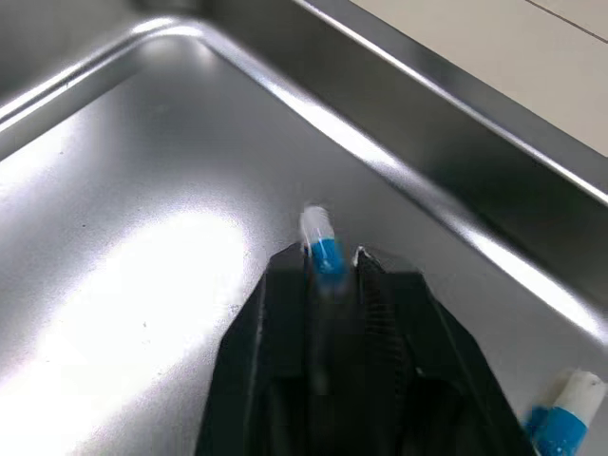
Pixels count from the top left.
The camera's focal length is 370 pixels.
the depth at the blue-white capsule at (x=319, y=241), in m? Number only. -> 0.097
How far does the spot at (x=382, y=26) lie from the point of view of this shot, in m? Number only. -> 0.115
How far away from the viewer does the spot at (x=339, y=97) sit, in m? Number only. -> 0.130
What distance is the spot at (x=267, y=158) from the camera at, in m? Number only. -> 0.128
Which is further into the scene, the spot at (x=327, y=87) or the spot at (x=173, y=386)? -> spot at (x=327, y=87)
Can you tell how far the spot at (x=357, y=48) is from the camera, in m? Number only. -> 0.114
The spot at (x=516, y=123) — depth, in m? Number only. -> 0.101
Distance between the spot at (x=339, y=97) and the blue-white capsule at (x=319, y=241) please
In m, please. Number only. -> 0.061
